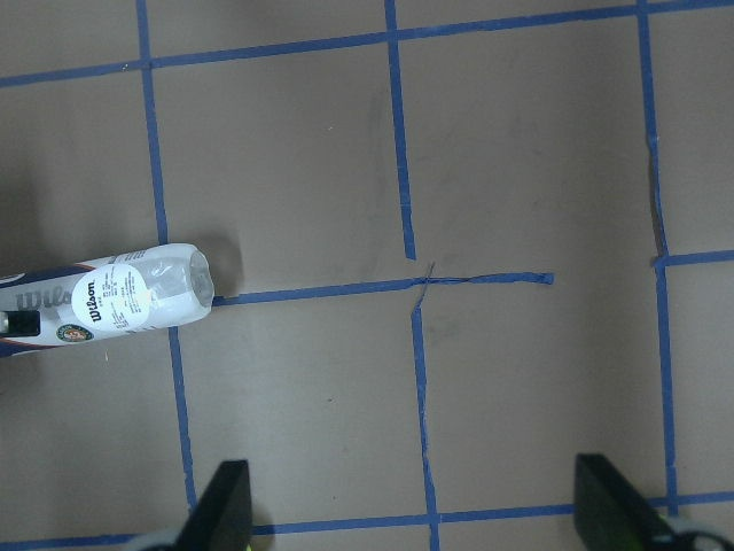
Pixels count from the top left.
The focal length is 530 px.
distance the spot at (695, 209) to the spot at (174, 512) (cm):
60
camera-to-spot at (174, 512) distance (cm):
55
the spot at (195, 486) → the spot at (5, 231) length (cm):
32
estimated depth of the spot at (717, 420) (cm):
52
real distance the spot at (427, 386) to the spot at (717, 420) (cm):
29
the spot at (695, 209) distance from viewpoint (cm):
51
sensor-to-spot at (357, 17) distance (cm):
51
